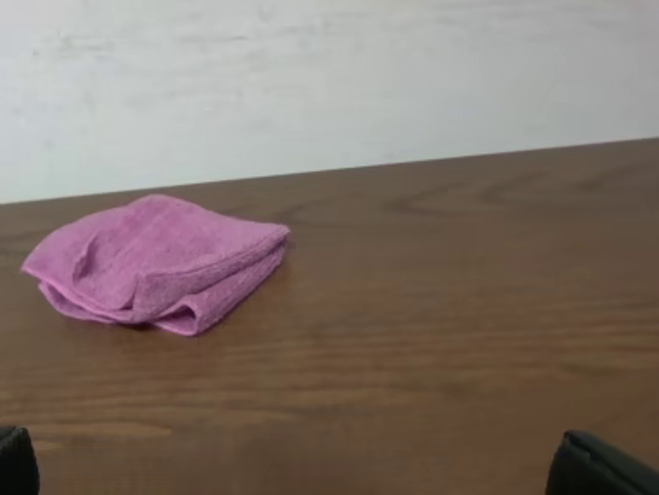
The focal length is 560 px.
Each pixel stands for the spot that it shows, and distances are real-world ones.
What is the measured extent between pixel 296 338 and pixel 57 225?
30.3 cm

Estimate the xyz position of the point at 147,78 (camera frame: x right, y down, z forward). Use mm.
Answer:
(-194, -180, 587)

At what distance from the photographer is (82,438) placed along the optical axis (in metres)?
0.31

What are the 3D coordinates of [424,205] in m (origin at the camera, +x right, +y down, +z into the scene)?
(0.092, -0.041, 0.560)

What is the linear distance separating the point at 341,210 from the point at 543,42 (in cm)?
31.2

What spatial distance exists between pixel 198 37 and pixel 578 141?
0.46 m

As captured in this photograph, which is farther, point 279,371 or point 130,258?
point 130,258

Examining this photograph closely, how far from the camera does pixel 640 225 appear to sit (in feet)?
1.68

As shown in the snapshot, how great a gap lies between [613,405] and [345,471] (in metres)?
0.16

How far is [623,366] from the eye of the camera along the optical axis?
14.19 inches

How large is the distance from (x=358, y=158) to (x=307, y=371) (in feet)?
1.17

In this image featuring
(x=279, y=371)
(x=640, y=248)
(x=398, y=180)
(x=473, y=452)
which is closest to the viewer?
(x=473, y=452)

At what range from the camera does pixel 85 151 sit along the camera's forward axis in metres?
0.60

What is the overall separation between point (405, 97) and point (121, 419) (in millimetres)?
468

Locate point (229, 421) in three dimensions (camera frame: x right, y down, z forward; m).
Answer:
(-0.059, 0.102, 0.323)

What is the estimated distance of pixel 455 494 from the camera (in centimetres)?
28.2

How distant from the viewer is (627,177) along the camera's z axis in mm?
603

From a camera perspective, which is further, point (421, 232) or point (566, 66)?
point (566, 66)

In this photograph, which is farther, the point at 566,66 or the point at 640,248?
the point at 566,66

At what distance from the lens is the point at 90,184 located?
2.027ft

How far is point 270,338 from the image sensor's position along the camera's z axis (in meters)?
0.39

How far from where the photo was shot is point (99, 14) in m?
0.56

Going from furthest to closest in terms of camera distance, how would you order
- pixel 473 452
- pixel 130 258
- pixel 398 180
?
pixel 398 180
pixel 130 258
pixel 473 452
